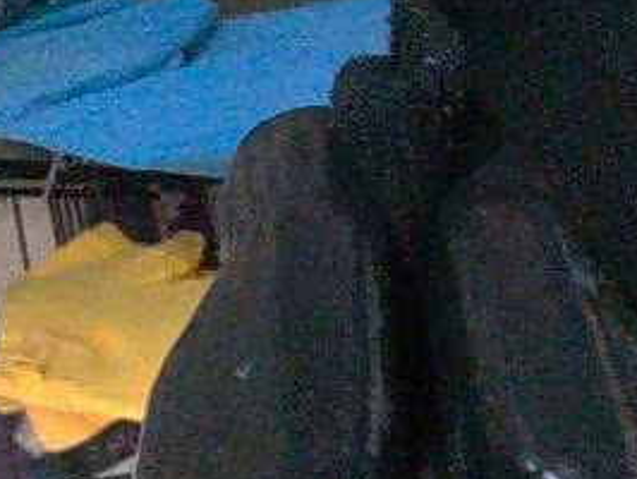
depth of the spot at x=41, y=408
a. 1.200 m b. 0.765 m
b.
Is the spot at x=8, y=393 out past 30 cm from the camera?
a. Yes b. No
a.
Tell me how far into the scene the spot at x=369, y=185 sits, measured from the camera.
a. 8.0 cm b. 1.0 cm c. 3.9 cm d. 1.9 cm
a.
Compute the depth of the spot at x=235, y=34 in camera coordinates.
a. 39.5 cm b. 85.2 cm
b.
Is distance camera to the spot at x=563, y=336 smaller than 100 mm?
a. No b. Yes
b.
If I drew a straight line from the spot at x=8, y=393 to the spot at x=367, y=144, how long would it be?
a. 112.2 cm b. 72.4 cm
b.
